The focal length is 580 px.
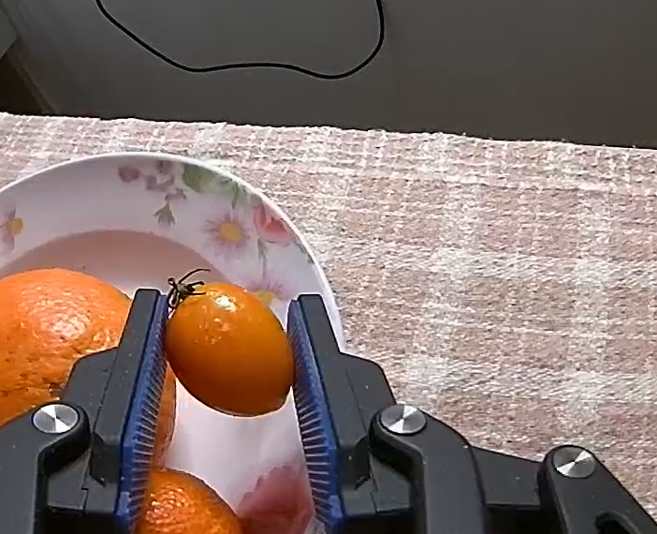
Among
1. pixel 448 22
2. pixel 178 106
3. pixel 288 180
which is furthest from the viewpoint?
pixel 178 106

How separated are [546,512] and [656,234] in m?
0.14

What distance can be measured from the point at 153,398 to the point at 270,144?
0.15 m

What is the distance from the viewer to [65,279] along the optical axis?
0.14 metres

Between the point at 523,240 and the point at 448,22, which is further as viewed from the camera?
the point at 448,22

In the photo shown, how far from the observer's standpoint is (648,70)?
45.8 cm

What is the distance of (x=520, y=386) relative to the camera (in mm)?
164

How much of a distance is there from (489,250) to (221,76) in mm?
463

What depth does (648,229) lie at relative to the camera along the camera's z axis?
18.0 cm

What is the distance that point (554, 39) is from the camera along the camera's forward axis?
0.46 metres

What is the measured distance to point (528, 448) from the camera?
154 millimetres

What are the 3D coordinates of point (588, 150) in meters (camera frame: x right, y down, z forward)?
(0.101, -0.040, 0.203)

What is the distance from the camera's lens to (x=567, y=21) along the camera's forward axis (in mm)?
436

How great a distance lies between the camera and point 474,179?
205 mm

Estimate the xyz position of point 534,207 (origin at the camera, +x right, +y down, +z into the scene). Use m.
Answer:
(0.073, -0.018, 0.194)

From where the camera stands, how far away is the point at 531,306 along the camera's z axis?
17.6cm

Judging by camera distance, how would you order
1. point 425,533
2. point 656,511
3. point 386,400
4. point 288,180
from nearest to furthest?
1. point 425,533
2. point 386,400
3. point 656,511
4. point 288,180

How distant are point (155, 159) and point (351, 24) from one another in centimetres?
36.0

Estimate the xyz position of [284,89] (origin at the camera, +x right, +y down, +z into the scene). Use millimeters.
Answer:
(-43, -182, 573)

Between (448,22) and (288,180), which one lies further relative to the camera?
(448,22)

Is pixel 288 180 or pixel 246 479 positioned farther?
pixel 288 180

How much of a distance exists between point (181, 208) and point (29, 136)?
0.467 feet

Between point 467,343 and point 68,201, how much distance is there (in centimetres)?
14.8
